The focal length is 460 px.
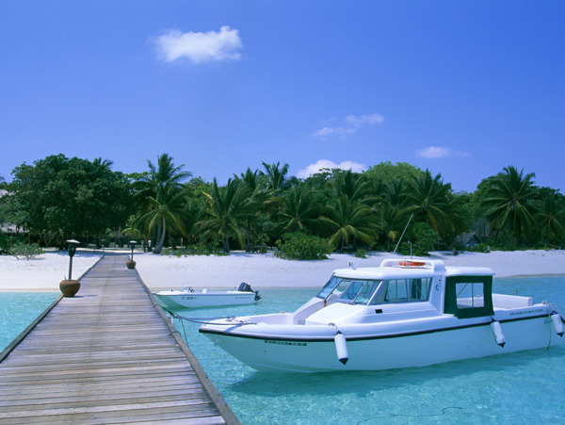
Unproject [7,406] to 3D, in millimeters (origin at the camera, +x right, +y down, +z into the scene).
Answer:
(-2893, 2038, 4832)

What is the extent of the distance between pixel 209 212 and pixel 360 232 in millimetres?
11523

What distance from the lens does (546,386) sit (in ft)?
29.9

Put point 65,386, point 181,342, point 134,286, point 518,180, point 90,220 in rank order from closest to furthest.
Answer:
point 65,386 < point 181,342 < point 134,286 < point 90,220 < point 518,180

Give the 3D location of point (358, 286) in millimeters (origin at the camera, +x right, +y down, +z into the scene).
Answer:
(1580, 1550, 9586)

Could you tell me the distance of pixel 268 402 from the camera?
7.75m

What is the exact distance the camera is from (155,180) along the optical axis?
3741 cm

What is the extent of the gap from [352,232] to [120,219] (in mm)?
18506

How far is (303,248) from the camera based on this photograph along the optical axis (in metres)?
29.7

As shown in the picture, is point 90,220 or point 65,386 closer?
point 65,386

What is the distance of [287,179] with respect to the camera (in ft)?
155

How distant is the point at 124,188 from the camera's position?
1462 inches

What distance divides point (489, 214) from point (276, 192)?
22.4 meters

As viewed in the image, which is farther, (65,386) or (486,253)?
(486,253)

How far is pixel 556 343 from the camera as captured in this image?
37.8 ft

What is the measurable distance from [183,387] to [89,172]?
1349 inches

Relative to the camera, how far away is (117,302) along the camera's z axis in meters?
11.8

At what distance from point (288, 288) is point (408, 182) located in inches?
916

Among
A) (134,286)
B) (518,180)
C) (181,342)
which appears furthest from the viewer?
(518,180)

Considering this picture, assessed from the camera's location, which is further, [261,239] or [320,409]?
[261,239]

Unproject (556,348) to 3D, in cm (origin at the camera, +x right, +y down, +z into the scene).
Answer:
(696, 344, 1166)

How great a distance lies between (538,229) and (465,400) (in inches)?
1805

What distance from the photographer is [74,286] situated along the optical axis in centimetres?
1250
